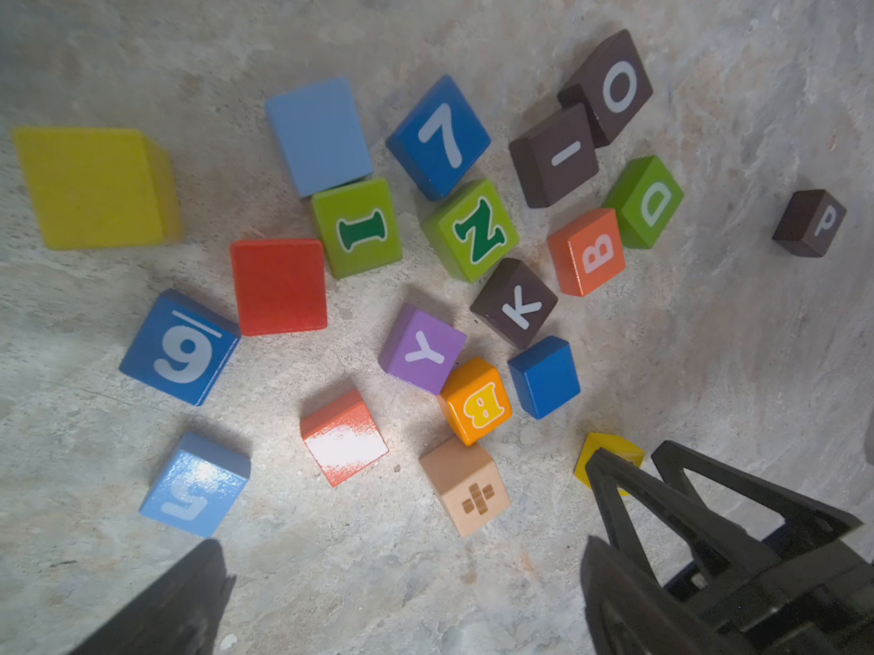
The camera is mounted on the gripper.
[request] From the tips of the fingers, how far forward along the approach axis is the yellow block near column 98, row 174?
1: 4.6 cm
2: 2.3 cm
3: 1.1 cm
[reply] 1
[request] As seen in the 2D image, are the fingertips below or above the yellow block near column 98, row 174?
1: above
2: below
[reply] 2
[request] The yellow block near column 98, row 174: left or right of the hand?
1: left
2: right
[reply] 1
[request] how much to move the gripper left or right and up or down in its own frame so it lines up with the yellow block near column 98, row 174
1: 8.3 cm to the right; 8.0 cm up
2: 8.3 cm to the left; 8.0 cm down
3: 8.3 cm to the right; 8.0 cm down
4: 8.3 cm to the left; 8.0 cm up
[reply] 4
